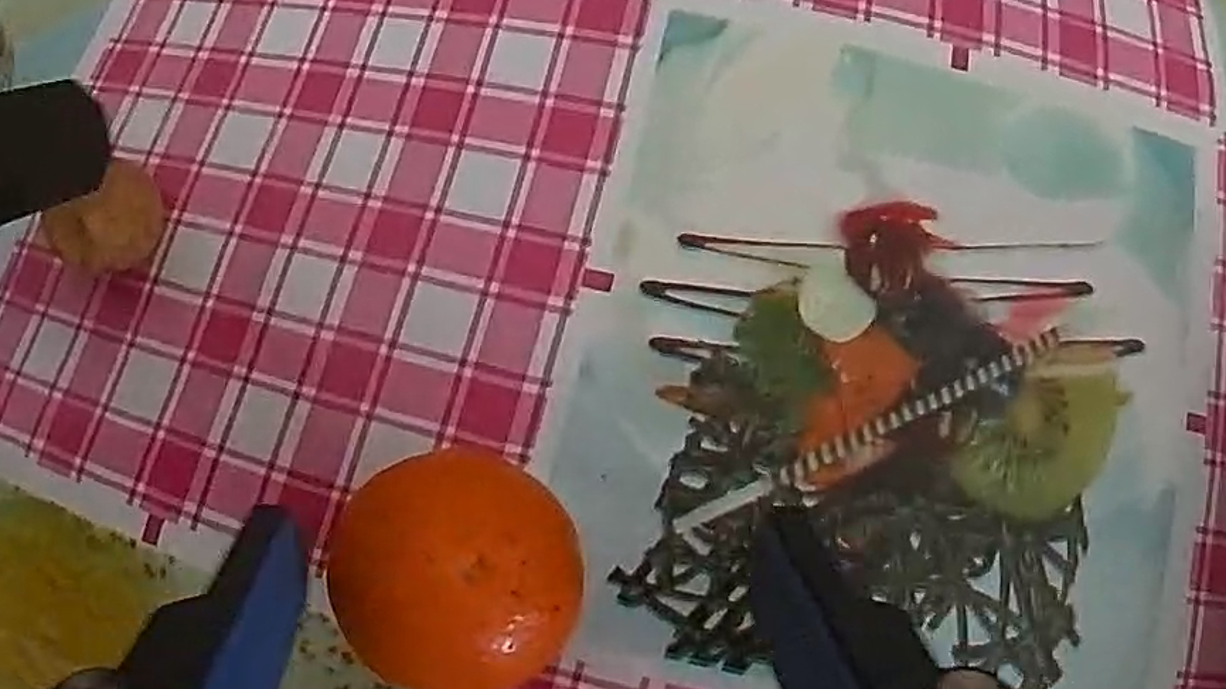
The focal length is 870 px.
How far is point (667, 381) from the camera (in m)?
0.142
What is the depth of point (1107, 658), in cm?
11.4
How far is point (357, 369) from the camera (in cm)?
15.0
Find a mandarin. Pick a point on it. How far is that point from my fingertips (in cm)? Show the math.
Where the fingertips would meet: at (527, 538), depth ≈ 12.9 cm
Mandarin: at (456, 575), depth ≈ 10.8 cm
Forward = object depth − fingertip depth = 10.8 − 12.9 = -2.1 cm
Right of the fingertips ≈ -0.9 cm
Down from the fingertips ≈ -0.1 cm
Straight-line distance = √(forward² + right² + down²) = √((-2.1)² + (-0.9)² + (-0.1)²) = 2.3 cm
